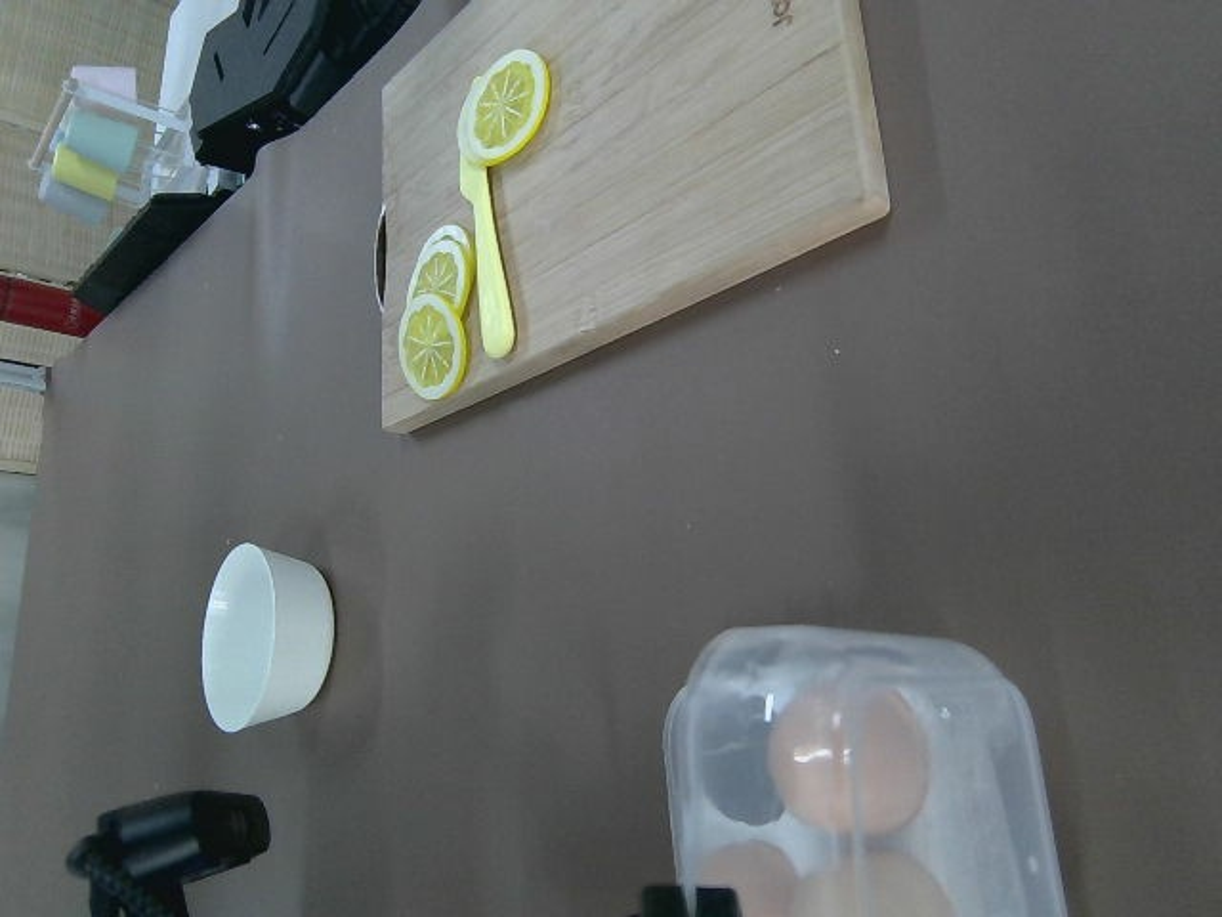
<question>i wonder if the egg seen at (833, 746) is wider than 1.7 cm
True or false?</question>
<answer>True.</answer>
